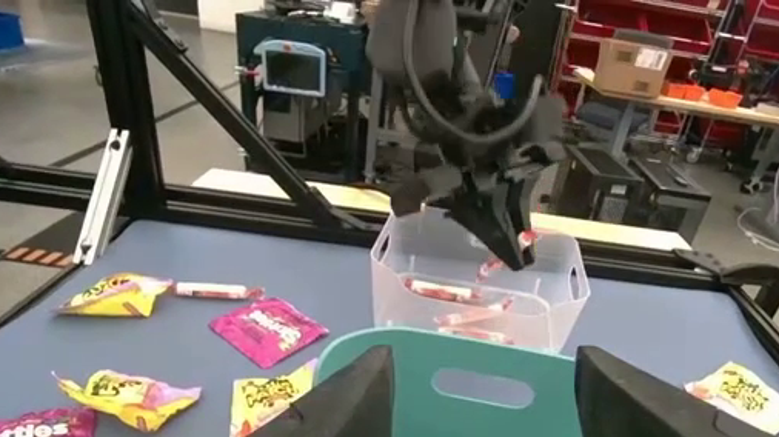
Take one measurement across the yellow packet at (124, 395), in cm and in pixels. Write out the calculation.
Actual size ≈ 3.1 cm
Edges: (120, 419), (129, 376)
Size in pixels = √((129 − 120)² + (419 − 376)²) = 44 px
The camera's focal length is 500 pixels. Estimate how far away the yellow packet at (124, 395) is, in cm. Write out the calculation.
Distance from the camera = focal length × actual size / size in pixels = 500 × 3.1 / 44 = 35.2 cm
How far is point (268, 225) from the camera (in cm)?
59.3
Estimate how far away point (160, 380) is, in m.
0.38
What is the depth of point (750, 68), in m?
2.89
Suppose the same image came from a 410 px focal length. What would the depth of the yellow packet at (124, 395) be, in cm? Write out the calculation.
Distance from the camera = focal length × actual size / size in pixels = 410 × 3.1 / 44 = 28.9 cm
